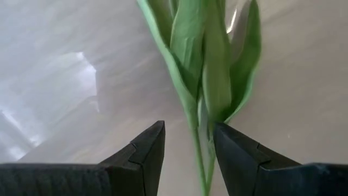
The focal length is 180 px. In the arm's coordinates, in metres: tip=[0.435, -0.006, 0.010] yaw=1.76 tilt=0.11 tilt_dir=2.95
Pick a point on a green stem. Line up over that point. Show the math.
Green stem: at (200, 159)
Going straight down, the gripper lands at: (190, 127)
Gap right in the image: about 0.009 m
Gap up in the image: about -0.028 m
Image right, in the arm's axes = (cos(yaw), sin(yaw)) = (cos(1.76), sin(1.76)) = (-0.188, 0.982)
Image up, in the arm's axes = (-sin(yaw), cos(yaw)) = (-0.982, -0.188)
Move = gap right * image right + gap up * image up = 0.009 * (-0.188, 0.982) + (-0.028) * (-0.982, -0.188) = (0.026, 0.014) m
Target = tip + move = (0.435, -0.006) + (0.026, 0.014) = (0.461, 0.008) m
Distance to move = sqrt(0.026^2 + 0.014^2) = 0.030 m
Lined up already (within 0.02 m)? 0.030 >= 0.02, so no
